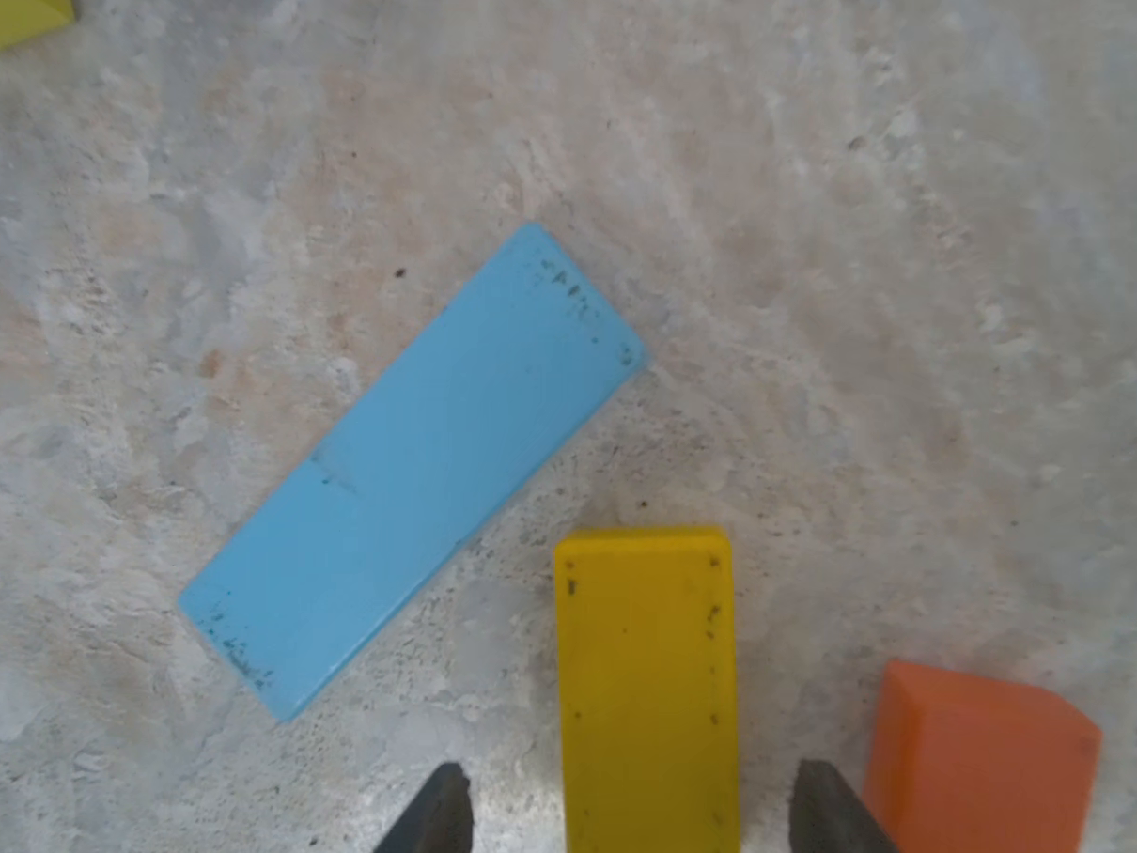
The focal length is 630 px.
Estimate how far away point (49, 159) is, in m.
0.123
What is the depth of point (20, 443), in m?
0.126
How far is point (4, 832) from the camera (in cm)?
13.1
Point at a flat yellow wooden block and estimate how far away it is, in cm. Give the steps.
Pixel: (644, 661)
Edge pixels: (561, 728), (736, 722)
Size in pixels = √((736 − 561)² + (728 − 722)²) = 175 px
Real size ≈ 2.8 cm
Depth = focal length × real size / size in pixels = 630 × 2.8 / 175 = 10.1 cm
